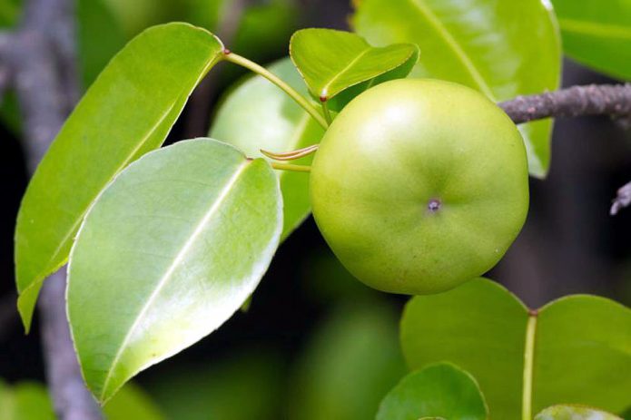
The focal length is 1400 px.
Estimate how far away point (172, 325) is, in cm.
20.4
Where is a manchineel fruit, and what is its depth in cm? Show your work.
Location: (420, 186)
Edge pixels: (328, 242), (515, 126)
Size in the image = sqrt((515 - 328)^2 + (242 - 126)^2) = 220 px
Physical size: about 3.2 cm
Distance = focal length * physical size / size in the image = 1400 * 3.2 / 220 = 20.4 cm
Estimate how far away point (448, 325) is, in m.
0.258
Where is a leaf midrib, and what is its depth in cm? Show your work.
Location: (172, 268)
Edge pixels: (100, 398), (247, 161)
Size in the image = sqrt((247 - 100)^2 + (398 - 161)^2) = 279 px
Physical size: about 4.2 cm
Distance = focal length * physical size / size in the image = 1400 * 4.2 / 279 = 21.1 cm
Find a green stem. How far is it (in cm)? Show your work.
Location: (279, 83)
Edge pixels: (226, 52), (328, 123)
Size in the image = sqrt((328 - 226)^2 + (123 - 52)^2) = 124 px
Physical size: about 2.1 cm
Distance = focal length * physical size / size in the image = 1400 * 2.1 / 124 = 23.7 cm
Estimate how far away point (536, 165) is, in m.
0.273
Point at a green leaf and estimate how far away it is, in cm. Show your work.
Location: (105, 143)
Edge pixels: (18, 307), (190, 26)
Size in the image = sqrt((190 - 18)^2 + (307 - 26)^2) = 329 px
Physical size: about 5.4 cm
Distance = focal length * physical size / size in the image = 1400 * 5.4 / 329 = 23.0 cm
